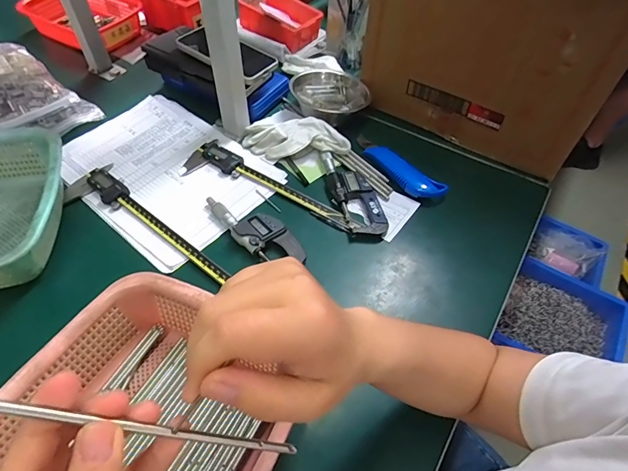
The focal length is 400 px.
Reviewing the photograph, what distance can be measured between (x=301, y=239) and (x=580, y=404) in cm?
32.4

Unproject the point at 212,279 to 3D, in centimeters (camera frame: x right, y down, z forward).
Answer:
(-11.8, 5.2, 47.1)

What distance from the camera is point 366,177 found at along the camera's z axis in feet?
1.846

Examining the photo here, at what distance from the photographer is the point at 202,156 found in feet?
1.905

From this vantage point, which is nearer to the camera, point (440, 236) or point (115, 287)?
point (115, 287)

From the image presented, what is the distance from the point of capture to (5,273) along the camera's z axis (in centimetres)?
42.4

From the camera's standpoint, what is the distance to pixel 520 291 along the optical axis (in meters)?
1.081

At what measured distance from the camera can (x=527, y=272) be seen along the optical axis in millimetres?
1083

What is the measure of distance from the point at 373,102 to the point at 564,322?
29.97 inches

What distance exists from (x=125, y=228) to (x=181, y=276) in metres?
0.105

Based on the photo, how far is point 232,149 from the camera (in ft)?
1.976

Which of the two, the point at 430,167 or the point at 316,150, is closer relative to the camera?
the point at 316,150

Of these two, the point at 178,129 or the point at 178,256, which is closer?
the point at 178,256

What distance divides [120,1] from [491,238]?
0.788 m

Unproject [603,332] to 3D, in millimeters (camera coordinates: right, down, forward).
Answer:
(717, 239, 1000)

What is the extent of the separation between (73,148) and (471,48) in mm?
582

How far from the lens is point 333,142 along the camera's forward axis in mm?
576

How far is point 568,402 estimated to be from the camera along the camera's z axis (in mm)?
263

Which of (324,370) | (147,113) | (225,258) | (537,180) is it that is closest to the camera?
(324,370)

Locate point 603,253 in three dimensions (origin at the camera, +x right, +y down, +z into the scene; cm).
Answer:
(84.0, 5.2, 117.0)

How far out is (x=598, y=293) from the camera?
101.1 centimetres

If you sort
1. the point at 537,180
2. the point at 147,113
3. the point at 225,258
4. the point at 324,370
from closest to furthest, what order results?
the point at 324,370 → the point at 225,258 → the point at 537,180 → the point at 147,113

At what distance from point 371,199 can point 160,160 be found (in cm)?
30.8
